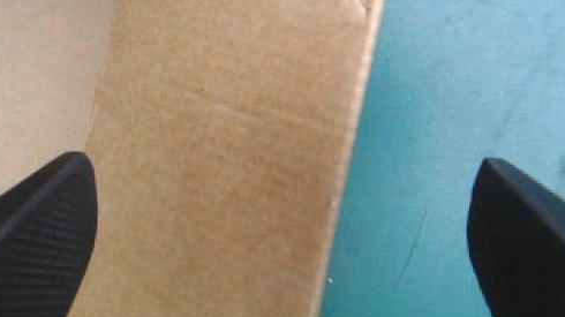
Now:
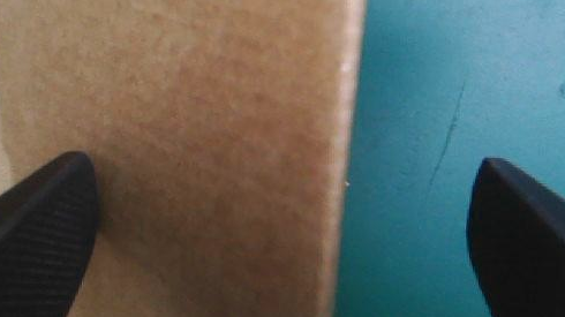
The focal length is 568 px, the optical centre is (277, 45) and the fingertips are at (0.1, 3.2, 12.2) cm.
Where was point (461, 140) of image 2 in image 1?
[421, 255]
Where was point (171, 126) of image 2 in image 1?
[219, 224]
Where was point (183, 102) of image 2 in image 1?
[230, 210]
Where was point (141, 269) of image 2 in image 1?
out of view
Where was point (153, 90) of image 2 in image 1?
[210, 201]
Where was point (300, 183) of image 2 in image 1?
[301, 268]
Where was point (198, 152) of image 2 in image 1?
[237, 243]
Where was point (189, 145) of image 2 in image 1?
[231, 238]
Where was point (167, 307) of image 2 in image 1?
out of view
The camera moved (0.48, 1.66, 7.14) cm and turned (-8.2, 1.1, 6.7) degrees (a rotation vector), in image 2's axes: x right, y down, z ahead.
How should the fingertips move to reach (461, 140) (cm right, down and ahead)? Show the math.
Same point in image 1: (421, 255)
Lens distortion: small
With the camera's turn undone = (421, 255) rotated by (8.2, -1.1, -6.7) degrees = (422, 150)
Parallax in x = 422 - 461 = -39 px
Pixels from centre = 422 - 277 = 145 px
Depth = (focal length × move right - pixels from centre × move ahead) / parallax = (568 × 0.48 - 145 × 7.14) / (-39) = (272.64 - 1035.3) / (-39) = -762.66 / (-39) = 19.6 cm
Right of the camera = (x - centre x) × depth / focal length = (461 - 277) × 19.6 / 568 = 6.3 cm
Down from the camera = (y - centre y) × depth / focal length = (140 - 45) × 19.6 / 568 = 3.3 cm
Offset = (right, down, depth) - fingertips = (6.3, 3.3, 19.6) - (0.1, 3.2, 12.2) = (6.2, 0.1, 7.4) cm
Would the fingertips close on that exact spot? no
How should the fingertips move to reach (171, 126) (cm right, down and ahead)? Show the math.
Same point in image 1: (219, 224)
Lens distortion: small
With the camera's turn undone = (219, 224) rotated by (8.2, -1.1, -6.7) degrees = (226, 144)
Parallax in x = 226 - 171 = 55 px
Pixels from centre = 226 - 277 = -51 px
Depth = (focal length × move right - pixels from centre × move ahead) / parallax = (568 × 0.48 - (-51) × 7.14) / 55 = (272.64 - (-364.14)) / 55 = 636.78 / 55 = 11.6 cm
Right of the camera = (x - centre x) × depth / focal length = (171 - 277) × 11.6 / 568 = -2.2 cm
Down from the camera = (y - centre y) × depth / focal length = (126 - 45) × 11.6 / 568 = 1.7 cm
Offset = (right, down, depth) - fingertips = (-2.2, 1.7, 11.6) - (0.1, 3.2, 12.2) = (-2.3, -1.5, -0.6) cm
Would the fingertips close on that exact spot? maybe
